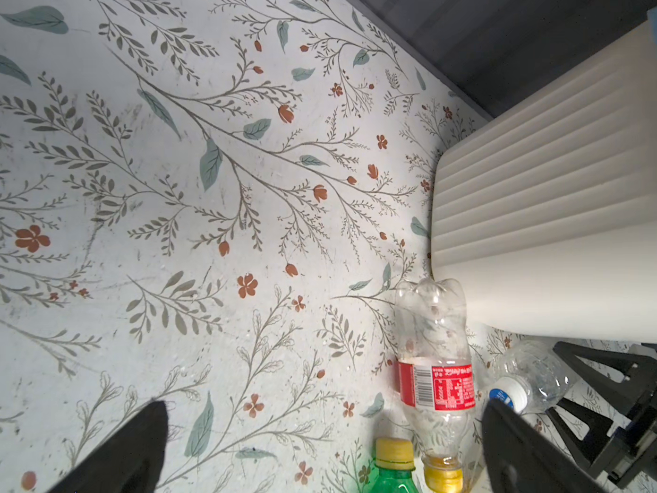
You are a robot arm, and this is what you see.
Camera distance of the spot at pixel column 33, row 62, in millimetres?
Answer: The depth is 191 mm.
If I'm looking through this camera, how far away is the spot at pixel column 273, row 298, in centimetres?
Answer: About 25 cm from the camera.
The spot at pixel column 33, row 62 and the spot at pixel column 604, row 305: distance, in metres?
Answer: It comes to 0.42 m.
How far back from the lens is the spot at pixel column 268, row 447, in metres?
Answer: Around 0.23 m.
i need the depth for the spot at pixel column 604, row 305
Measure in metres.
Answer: Approximately 0.24 m.
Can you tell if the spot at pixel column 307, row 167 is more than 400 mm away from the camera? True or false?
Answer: False.
